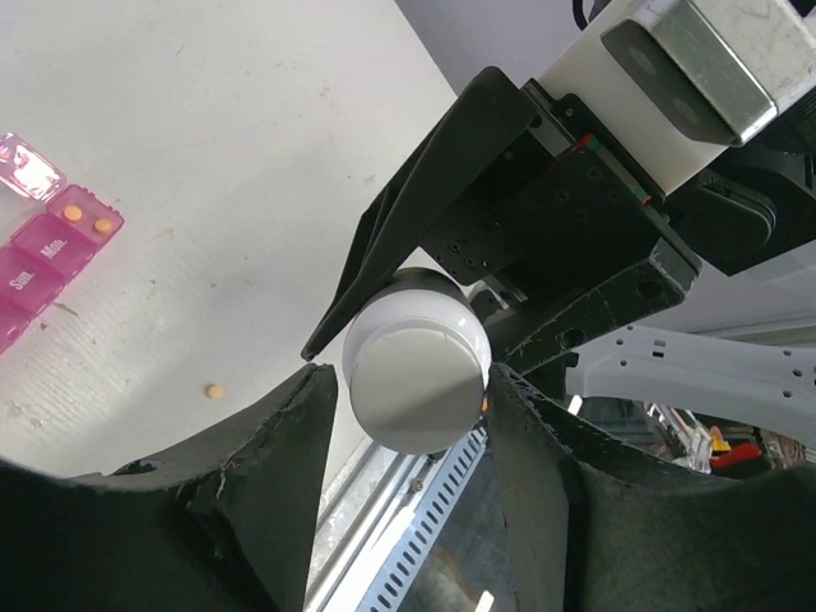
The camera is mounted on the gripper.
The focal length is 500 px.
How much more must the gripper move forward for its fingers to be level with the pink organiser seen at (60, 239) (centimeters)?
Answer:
Roughly 15.0cm
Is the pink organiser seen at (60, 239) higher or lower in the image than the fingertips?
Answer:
Higher
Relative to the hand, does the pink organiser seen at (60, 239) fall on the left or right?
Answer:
Left
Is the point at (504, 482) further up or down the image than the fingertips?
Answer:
Down
